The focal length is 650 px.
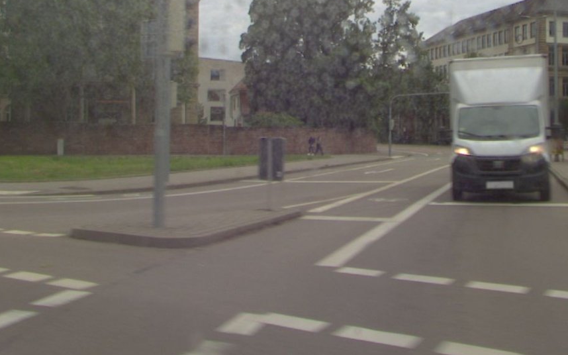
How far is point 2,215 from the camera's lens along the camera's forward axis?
11742mm

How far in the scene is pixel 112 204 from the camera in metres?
14.2

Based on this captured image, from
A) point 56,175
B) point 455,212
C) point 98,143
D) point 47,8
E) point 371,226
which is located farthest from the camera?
point 98,143

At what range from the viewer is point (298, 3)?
63.2m

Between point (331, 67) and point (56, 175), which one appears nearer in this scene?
point (56, 175)

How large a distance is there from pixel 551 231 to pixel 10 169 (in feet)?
62.9

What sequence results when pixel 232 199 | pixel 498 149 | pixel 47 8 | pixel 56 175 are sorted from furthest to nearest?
pixel 47 8 → pixel 56 175 → pixel 232 199 → pixel 498 149

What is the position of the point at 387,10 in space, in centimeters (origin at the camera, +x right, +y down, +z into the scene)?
(1010, -1563, 6203)

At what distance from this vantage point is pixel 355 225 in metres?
10.3

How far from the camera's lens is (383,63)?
210 feet

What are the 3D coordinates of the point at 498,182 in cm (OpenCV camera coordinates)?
(436, 9, 1322)

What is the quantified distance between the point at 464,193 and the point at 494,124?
6.10 feet

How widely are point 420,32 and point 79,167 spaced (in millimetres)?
45072

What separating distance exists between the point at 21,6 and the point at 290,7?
26142mm

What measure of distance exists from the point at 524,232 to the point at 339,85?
50.3 meters

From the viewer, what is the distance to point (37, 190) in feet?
58.0

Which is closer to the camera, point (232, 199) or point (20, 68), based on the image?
point (232, 199)

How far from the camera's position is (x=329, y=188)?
1916cm

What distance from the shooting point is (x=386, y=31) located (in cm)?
6388

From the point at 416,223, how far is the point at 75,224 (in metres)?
5.43

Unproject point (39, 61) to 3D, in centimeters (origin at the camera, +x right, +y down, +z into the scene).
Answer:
(-1591, -724, 4197)

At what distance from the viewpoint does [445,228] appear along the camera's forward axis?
32.5 feet

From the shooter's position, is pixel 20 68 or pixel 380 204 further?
pixel 20 68
